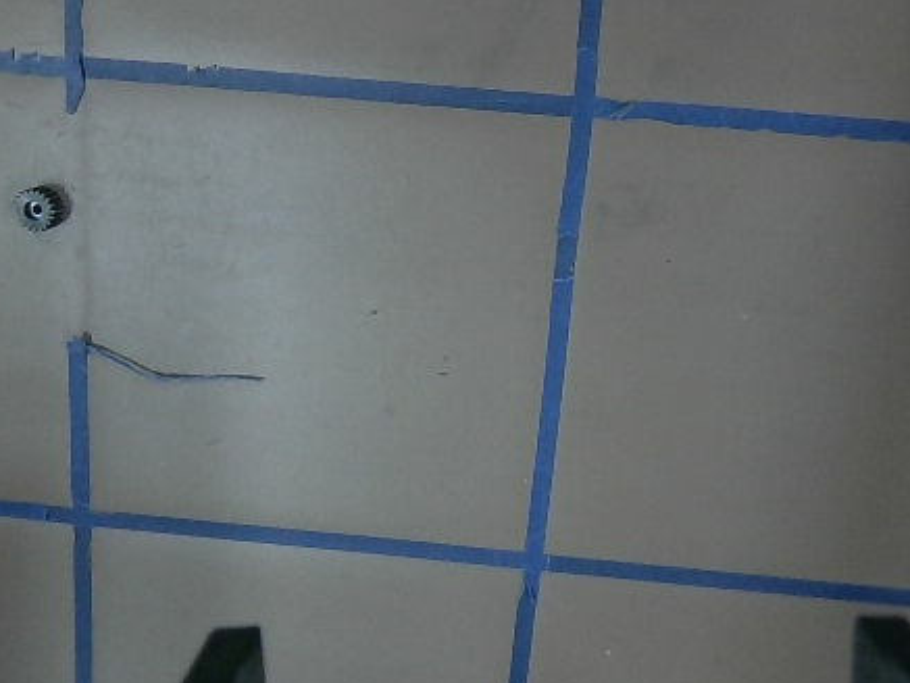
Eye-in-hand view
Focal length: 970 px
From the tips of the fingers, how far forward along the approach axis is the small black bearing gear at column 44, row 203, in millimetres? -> Approx. 328 millimetres.
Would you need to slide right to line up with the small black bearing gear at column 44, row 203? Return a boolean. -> False
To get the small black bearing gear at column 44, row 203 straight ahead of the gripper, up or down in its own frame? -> Up.
